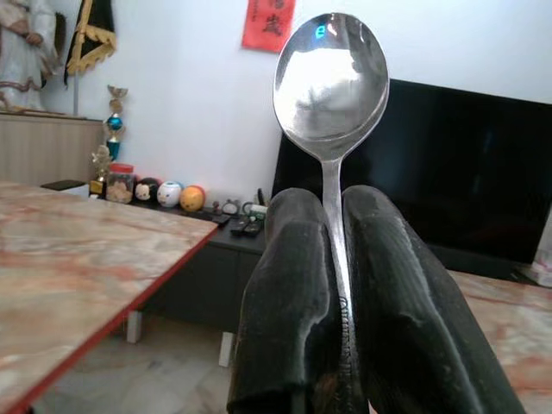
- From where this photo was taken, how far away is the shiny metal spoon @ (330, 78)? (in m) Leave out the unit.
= 0.120
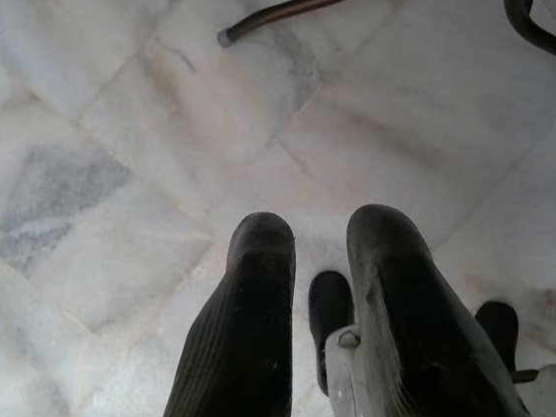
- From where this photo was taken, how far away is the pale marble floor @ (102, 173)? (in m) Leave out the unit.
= 0.681
